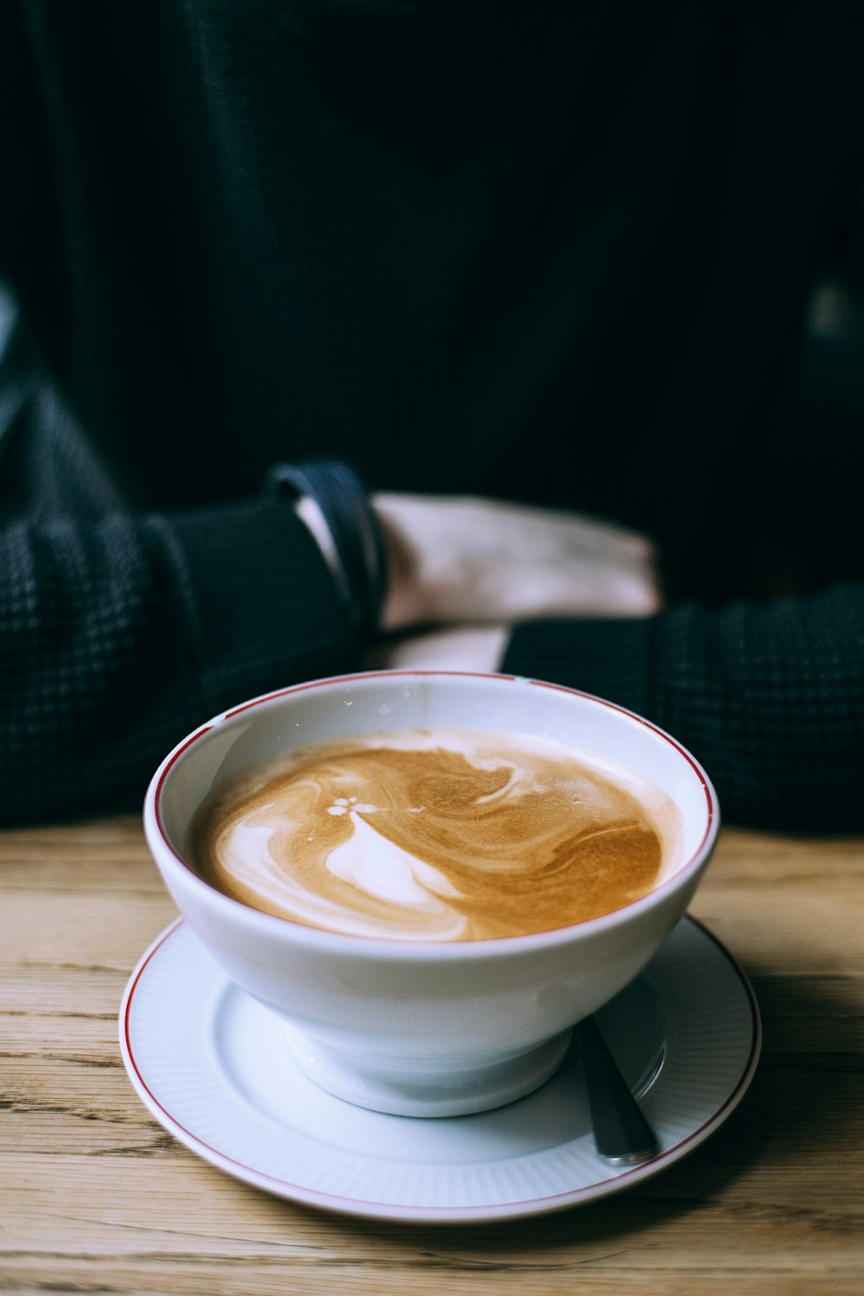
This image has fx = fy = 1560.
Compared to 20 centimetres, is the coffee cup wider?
no
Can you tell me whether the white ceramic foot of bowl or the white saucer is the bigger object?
the white saucer
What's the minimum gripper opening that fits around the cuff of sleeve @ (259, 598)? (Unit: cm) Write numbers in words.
seven centimetres
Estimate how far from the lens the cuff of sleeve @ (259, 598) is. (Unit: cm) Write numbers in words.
sixty centimetres
